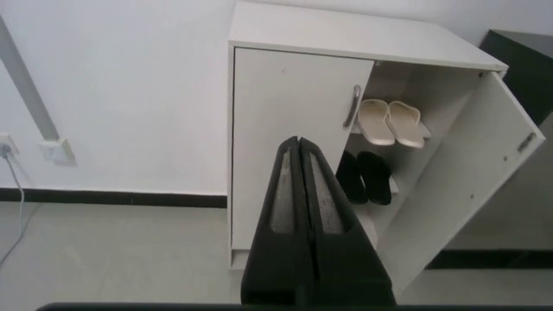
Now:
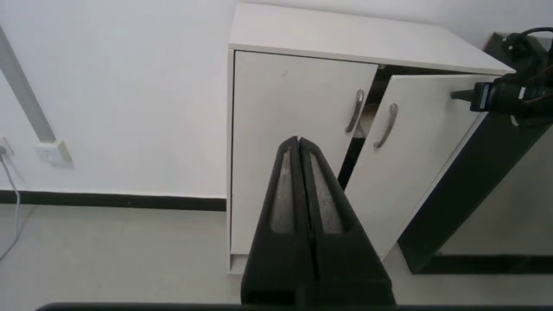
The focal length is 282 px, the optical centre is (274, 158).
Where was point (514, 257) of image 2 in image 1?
[512, 252]
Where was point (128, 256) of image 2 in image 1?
[131, 252]
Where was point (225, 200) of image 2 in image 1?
[225, 197]
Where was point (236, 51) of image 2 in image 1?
[236, 48]
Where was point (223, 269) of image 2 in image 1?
[224, 265]
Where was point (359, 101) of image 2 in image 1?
[355, 96]
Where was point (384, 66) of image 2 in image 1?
[381, 62]
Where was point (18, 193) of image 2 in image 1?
[22, 190]
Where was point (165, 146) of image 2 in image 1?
[167, 144]
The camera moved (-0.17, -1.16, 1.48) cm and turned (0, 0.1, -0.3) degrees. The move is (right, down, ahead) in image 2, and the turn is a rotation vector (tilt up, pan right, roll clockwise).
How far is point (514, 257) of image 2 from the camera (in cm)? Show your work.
Same point in image 1: (512, 252)
Lens distortion: small
With the camera's turn undone = (512, 252) rotated by (0, -0.1, 0.3) degrees = (511, 253)
Parallax in y = 253 - 257 = -4 px, too small to triangulate
Depth ≈ 117.0 cm
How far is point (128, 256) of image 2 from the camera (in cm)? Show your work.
Same point in image 1: (131, 252)
Lens distortion: small
With the camera's turn undone = (131, 252) rotated by (0, -0.1, 0.3) degrees = (130, 251)
Parallax in y = 251 - 256 = -5 px, too small to triangulate
Depth ≈ 108.8 cm
